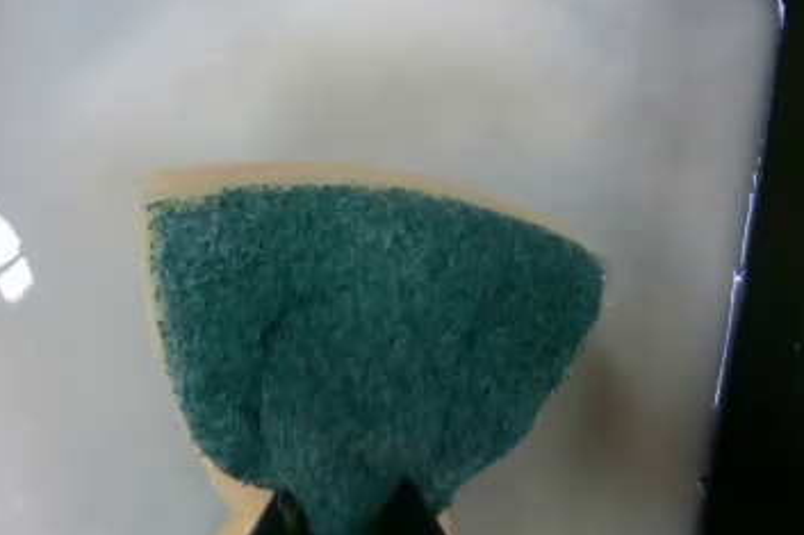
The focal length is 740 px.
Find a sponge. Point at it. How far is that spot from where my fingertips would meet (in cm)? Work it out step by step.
Where the fingertips would meet: pixel (344, 521), depth ~ 9.5 cm
Sponge: pixel (374, 303), depth ~ 9.5 cm
Ahead = object depth - fingertip depth = 9.5 - 9.5 = 0.0 cm
Right of the fingertips ~ 0.4 cm
Down from the fingertips ~ -2.8 cm
Distance = sqrt(ahead**2 + right**2 + down**2) = sqrt(0.0**2 + 0.4**2 + (-2.8)**2) = 2.8 cm
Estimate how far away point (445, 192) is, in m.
0.14
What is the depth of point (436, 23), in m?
0.14
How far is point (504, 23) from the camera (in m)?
0.15
